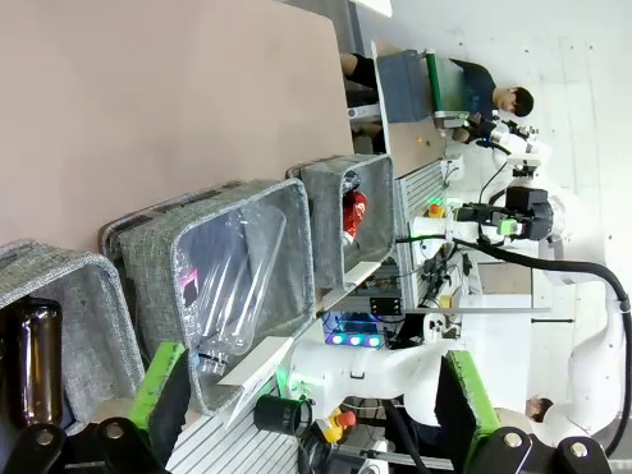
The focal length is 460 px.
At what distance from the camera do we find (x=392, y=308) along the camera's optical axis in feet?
7.28

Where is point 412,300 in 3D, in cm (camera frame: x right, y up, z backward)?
(41.9, -27.4, -196.7)

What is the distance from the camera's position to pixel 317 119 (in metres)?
0.91

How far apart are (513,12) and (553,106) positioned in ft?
2.20

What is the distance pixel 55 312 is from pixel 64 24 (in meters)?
0.30

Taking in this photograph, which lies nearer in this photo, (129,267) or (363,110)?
(129,267)

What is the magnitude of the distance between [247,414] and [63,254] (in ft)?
2.25

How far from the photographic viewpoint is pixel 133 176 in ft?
1.65

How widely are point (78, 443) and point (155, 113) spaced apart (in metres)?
0.50

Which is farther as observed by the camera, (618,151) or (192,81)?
(618,151)

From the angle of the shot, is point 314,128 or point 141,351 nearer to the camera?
point 141,351

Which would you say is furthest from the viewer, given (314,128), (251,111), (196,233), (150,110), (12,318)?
(314,128)

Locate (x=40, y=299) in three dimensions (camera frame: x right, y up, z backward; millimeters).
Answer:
(-239, -54, -352)

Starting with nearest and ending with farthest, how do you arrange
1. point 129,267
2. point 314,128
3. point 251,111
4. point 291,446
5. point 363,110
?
point 129,267 < point 251,111 < point 314,128 < point 291,446 < point 363,110

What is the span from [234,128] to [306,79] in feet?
0.88

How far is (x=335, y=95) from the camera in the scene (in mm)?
997

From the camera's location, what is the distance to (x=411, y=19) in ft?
9.73

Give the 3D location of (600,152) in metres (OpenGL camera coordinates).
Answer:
(1.855, 0.547, -2.595)

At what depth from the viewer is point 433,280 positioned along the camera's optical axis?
2.15m

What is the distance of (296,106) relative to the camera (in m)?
0.84

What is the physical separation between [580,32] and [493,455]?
3181mm

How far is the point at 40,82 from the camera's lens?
389 millimetres

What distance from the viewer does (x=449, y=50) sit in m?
2.92
